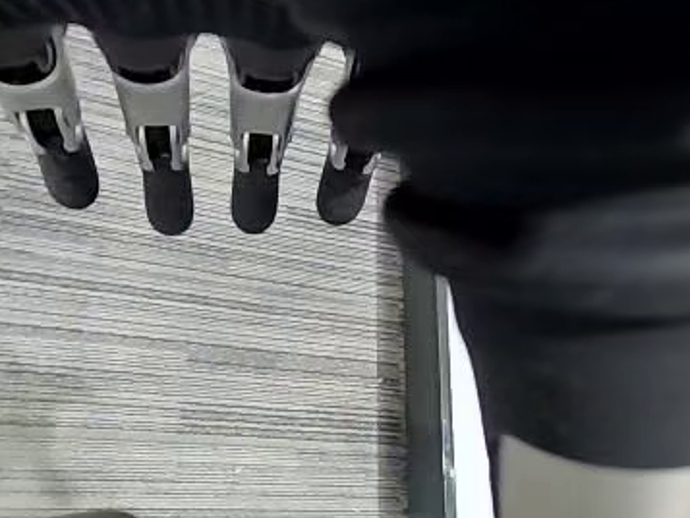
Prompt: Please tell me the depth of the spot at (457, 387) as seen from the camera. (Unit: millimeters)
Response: About 574 mm

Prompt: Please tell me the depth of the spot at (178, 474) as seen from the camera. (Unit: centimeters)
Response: About 51.6 cm

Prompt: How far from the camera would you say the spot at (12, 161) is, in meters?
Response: About 0.519 m

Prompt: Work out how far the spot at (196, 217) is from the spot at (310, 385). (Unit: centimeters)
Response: About 20.4 cm

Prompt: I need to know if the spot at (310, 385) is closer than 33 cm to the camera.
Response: No

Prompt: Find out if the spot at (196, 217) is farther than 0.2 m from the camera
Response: Yes

